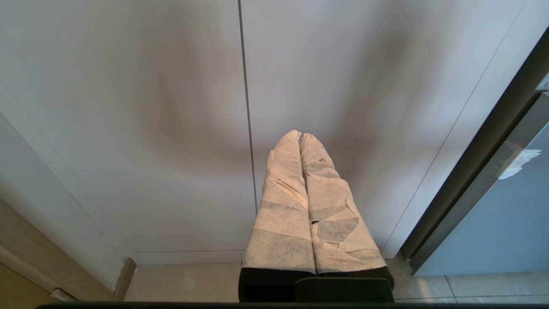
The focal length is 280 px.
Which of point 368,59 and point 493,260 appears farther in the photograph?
point 493,260

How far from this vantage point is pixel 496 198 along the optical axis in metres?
0.691

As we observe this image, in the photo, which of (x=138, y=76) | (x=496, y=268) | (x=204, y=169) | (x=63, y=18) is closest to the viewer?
(x=63, y=18)

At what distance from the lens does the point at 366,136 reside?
634 mm

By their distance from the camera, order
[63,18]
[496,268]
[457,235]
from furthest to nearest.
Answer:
[496,268] → [457,235] → [63,18]

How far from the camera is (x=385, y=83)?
0.540 m

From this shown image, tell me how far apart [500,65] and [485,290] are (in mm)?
911

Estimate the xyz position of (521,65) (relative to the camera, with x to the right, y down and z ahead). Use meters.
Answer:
(0.491, -0.177, 0.550)

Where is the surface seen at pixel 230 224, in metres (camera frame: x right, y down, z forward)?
(-0.131, 0.209, 0.869)

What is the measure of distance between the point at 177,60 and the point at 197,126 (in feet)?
0.477

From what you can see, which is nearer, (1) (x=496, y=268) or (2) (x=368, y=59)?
(2) (x=368, y=59)

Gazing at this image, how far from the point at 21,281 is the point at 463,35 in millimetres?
972

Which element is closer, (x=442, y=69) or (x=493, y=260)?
(x=442, y=69)

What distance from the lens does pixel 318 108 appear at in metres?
0.571

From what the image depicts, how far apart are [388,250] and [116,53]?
106.4cm

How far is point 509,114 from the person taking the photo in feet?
1.955

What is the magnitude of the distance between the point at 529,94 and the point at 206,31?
63.2 cm

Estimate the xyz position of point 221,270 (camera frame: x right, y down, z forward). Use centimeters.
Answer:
(-19.7, 43.7, 107.8)

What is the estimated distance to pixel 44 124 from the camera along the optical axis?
55.8 cm

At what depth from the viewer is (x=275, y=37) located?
463 mm

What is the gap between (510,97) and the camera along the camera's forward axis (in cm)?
58.8

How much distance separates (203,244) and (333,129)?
618 millimetres

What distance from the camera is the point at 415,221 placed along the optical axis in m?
0.913
